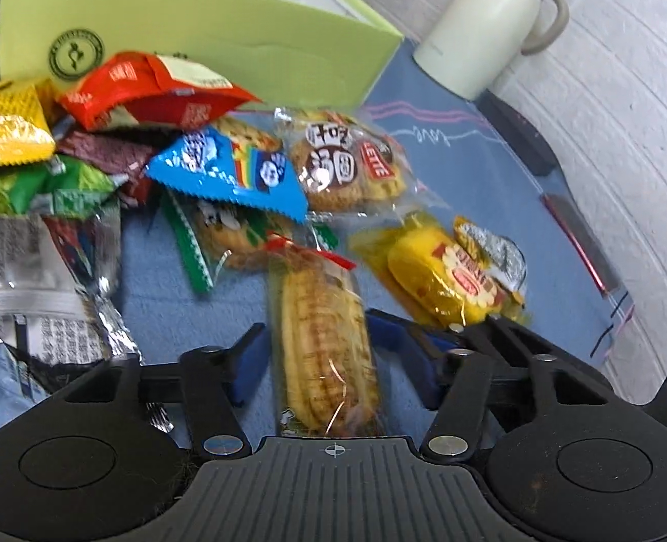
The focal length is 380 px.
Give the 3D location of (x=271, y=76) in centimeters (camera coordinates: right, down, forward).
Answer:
(-4.4, -13.6, 24.1)

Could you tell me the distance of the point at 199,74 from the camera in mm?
165

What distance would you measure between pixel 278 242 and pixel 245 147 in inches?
1.89

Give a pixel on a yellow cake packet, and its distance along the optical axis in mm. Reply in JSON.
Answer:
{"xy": [440, 277], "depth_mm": 199}

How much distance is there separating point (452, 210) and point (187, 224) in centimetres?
22.1

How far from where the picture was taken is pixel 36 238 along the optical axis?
9.9 centimetres

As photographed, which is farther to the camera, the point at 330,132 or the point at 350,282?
the point at 330,132

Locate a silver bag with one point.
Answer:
(0,282)

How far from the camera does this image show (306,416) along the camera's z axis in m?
0.13

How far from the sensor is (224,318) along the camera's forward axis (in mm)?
169

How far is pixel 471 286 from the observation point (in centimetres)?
20.7

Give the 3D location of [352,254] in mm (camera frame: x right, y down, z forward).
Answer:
(11, -10, 223)

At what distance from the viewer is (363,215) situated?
0.20 meters

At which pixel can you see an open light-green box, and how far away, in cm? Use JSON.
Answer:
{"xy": [199, 26], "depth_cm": 18.3}

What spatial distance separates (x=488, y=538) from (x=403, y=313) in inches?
6.93

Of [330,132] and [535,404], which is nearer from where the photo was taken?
[535,404]

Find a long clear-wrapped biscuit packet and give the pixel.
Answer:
(322, 344)

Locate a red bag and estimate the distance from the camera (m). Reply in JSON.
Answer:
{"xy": [148, 93], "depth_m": 0.131}

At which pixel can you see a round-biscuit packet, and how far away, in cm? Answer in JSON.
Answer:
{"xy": [342, 159], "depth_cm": 19.1}

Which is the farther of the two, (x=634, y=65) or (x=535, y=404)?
(x=634, y=65)

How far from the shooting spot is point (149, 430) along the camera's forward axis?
6.3 centimetres

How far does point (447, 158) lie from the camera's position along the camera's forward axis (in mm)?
367

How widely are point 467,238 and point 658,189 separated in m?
0.41
